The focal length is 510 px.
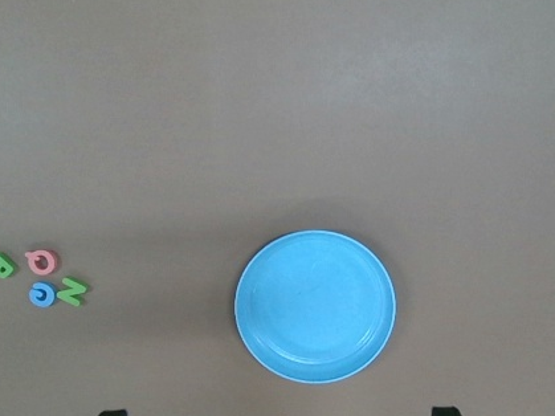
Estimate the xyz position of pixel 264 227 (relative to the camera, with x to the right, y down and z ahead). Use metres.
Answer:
(-0.016, 0.024, 0.637)

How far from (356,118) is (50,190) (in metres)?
0.383

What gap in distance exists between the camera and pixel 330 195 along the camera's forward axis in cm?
62.5

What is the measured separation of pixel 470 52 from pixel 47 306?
611 millimetres

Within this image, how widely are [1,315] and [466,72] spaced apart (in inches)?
25.81

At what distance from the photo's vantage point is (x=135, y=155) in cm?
63.5

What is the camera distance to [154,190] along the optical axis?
2.099 ft

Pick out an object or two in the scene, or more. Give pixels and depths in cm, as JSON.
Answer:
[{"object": "blue plate", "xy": [314, 305], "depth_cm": 64.1}]

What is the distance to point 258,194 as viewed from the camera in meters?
0.631

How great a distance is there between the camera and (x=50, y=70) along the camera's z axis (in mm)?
628

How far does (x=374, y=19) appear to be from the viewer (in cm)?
59.2

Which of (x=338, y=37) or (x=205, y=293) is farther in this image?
(x=205, y=293)

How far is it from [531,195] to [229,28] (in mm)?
412

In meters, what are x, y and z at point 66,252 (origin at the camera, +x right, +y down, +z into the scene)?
(-0.263, 0.056, 0.659)

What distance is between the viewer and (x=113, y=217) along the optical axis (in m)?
0.648

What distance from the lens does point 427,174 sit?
61.3 centimetres
